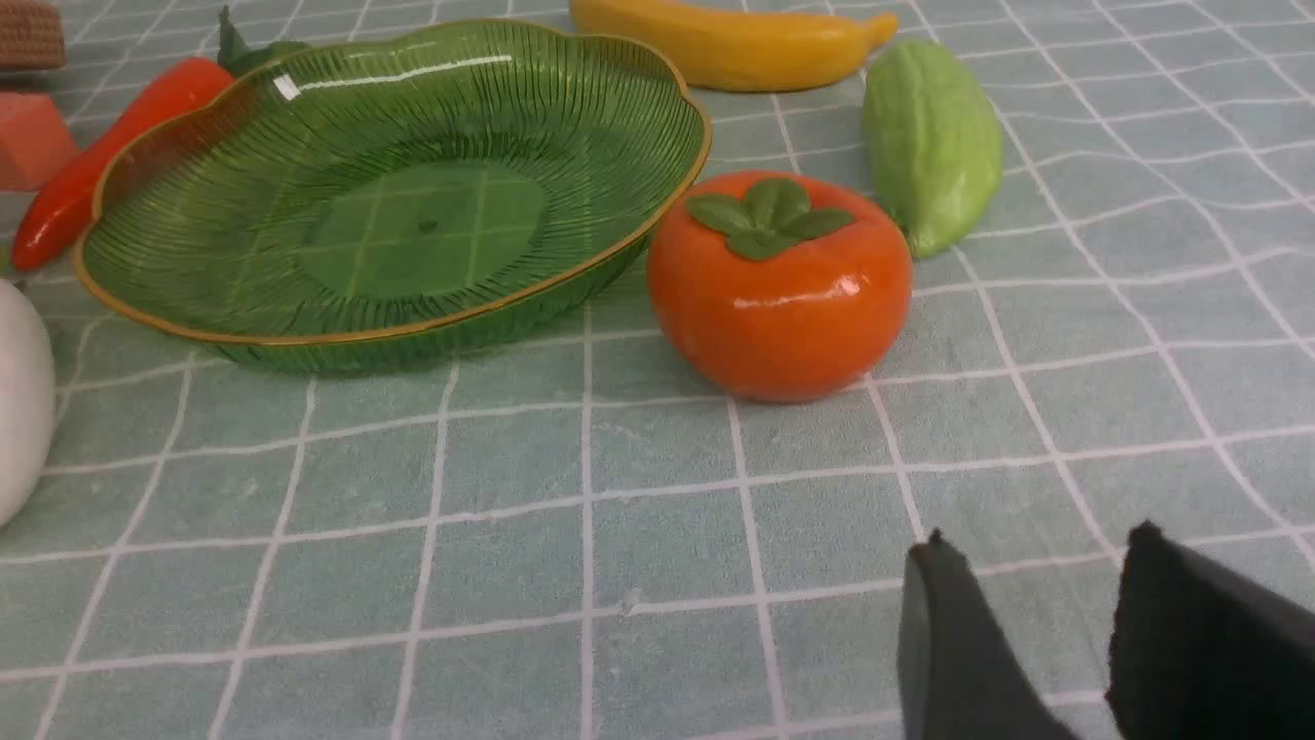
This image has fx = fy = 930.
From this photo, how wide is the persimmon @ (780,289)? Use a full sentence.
To grasp the persimmon @ (780,289), the gripper must open about 0.084 metres.

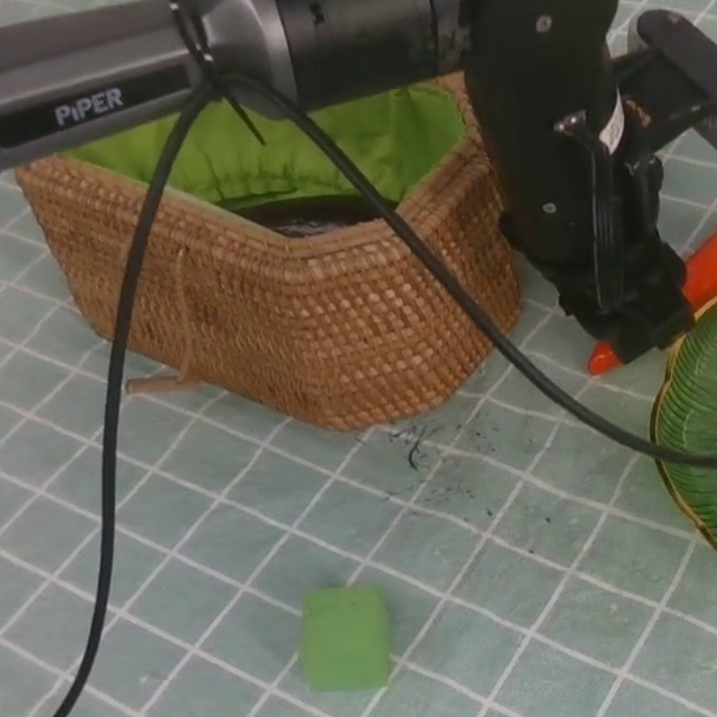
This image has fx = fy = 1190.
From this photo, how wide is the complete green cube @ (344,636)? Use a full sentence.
To grasp the complete green cube @ (344,636), the gripper must open about 0.041 metres.

